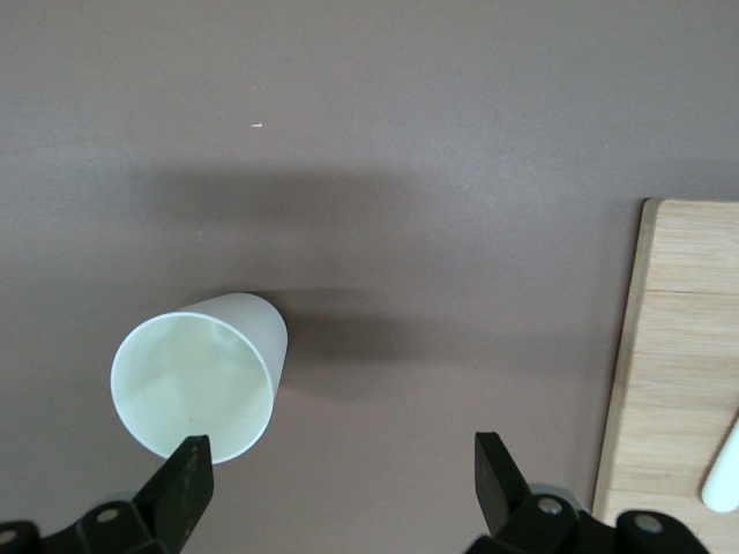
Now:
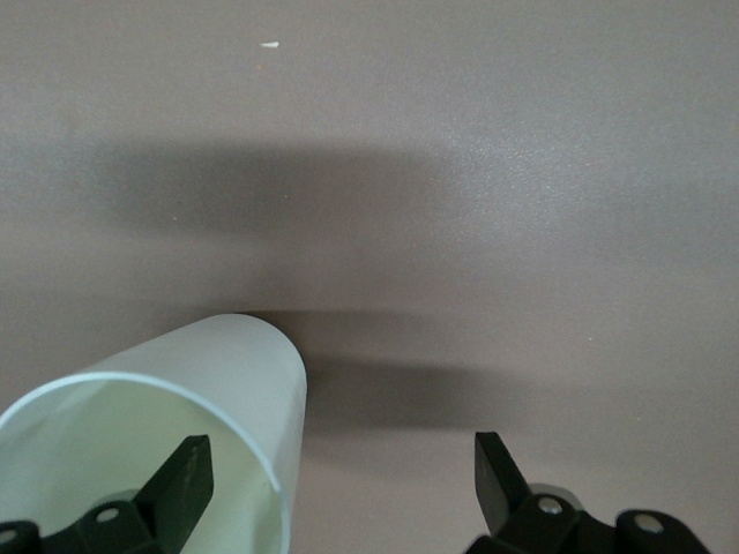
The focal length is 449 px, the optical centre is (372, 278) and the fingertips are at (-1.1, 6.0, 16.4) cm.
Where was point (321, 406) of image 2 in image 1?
[298, 352]
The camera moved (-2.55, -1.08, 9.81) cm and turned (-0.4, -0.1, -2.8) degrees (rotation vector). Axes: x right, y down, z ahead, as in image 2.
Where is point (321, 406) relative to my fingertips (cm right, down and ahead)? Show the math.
Same point in image 1: (298, 352)
Lens distortion: small
Corrected for the turn = (298, 352) rotated by (0.4, 0.1, 2.8) degrees = (295, 345)
Parallax in y = 345 - 406 = -61 px
Pixels from centre = 345 - 278 = 67 px
Depth = (focal length * move down - pixels from centre * move ahead) / parallax = (449 * (-1.08) - 67 * 9.81) / (-61) = (-484.92 - 657.27) / (-61) = -1142.19 / (-61) = 18.7 cm
Right of the camera = (x - centre x) * depth / focal length = (321 - 372) * 18.7 / 449 = -2.1 cm
Down from the camera = (y - centre y) * depth / focal length = (406 - 278) * 18.7 / 449 = 5.3 cm
From the fingertips = (right, down, depth) - fingertips = (-2.1, 5.3, 18.7) - (-1.1, 6.0, 16.4) = (-1.0, -0.7, 2.3) cm
If I closed now, would that point be between the fingertips? no
